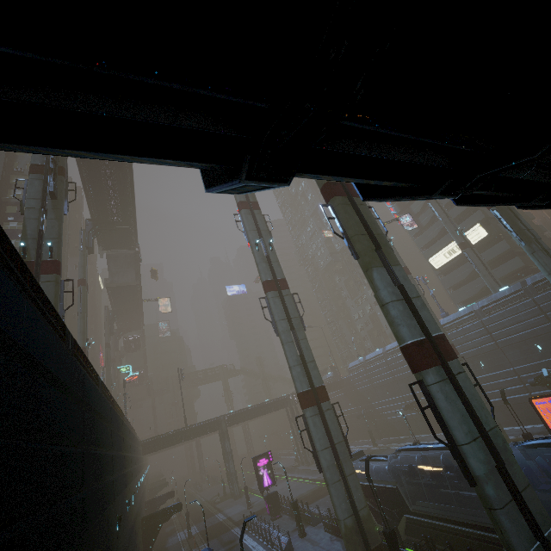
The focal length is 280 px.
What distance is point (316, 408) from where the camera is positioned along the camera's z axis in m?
18.9

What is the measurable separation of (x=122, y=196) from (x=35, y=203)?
1969 centimetres

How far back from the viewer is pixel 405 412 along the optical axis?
45.6 m

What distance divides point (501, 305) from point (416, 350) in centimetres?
3046

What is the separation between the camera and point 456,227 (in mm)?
39562

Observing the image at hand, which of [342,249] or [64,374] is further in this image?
[342,249]

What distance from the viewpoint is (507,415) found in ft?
108

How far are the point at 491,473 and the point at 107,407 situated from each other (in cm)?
1406

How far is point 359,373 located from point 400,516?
126 ft

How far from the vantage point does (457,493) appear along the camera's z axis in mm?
15945

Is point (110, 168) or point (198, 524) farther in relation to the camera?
point (198, 524)

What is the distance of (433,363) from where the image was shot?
10.6 meters

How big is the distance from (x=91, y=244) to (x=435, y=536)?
4483 cm

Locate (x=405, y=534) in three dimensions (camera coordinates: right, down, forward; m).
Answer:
(8.12, 16.10, 17.14)

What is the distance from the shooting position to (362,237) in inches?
524

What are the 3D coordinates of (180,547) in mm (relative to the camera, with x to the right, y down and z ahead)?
(-10613, 30302, 30734)

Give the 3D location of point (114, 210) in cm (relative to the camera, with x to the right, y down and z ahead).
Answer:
(-2258, -909, 3853)

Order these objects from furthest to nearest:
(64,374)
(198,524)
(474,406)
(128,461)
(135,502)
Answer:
(198,524)
(135,502)
(128,461)
(474,406)
(64,374)

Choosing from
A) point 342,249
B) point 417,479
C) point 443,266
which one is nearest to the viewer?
point 417,479

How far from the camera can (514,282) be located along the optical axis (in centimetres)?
4050

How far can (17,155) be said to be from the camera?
1698 inches

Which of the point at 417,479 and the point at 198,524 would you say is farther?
the point at 198,524

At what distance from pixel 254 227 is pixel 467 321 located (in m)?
31.2
